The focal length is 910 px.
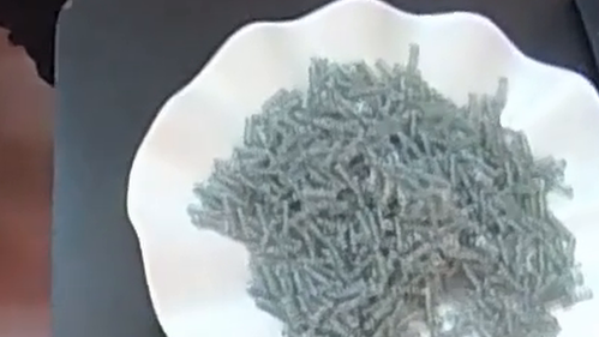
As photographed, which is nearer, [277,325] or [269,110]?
[277,325]

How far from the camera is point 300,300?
30.3 cm

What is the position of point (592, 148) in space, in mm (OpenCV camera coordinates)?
(112, -8, 349)

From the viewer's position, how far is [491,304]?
31.6 cm

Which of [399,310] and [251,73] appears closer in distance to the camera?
[399,310]

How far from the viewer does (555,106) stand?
14.15 inches

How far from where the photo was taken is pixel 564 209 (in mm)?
342

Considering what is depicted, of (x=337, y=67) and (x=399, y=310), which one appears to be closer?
(x=399, y=310)

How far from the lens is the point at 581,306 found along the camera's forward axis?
32.2 centimetres

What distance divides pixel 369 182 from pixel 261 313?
2.27 inches

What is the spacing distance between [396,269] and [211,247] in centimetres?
6.3

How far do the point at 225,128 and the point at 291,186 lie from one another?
33mm

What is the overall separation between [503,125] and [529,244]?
49mm

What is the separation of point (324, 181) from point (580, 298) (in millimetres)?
101

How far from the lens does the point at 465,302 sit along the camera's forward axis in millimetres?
317

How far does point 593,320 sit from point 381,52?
12.7cm

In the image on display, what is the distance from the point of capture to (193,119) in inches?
12.69

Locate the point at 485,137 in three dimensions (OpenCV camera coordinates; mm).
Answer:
(70, -12, 345)

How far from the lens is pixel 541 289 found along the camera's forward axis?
32.3 centimetres

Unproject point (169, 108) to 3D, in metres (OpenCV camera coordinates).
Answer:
(-0.045, -0.021, 0.318)

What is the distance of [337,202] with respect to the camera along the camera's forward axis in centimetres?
31.3
